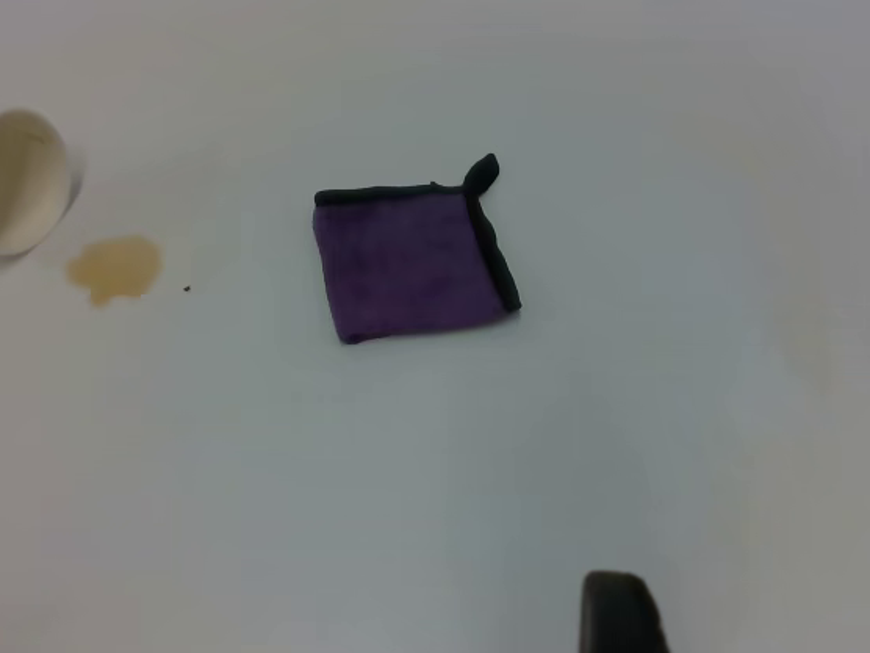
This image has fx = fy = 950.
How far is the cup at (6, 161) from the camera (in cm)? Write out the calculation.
Actual span ≈ 8.7 cm
Endpoints: (6, 110), (6, 254)
Span in pixels = 254 - 110 = 144 px
Distance = focal length × actual span / span in pixels = 950 × 8.7 / 144 = 57.4 cm
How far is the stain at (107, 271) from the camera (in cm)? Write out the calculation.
Actual span ≈ 5.5 cm
Endpoints: (70, 281), (160, 258)
Span in pixels = √((160 - 70)² + (281 - 258)²) = 93 px
Distance = focal length × actual span / span in pixels = 950 × 5.5 / 93 = 56.2 cm
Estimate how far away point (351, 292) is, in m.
0.579
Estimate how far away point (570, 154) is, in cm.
64.8
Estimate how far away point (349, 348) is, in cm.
56.4
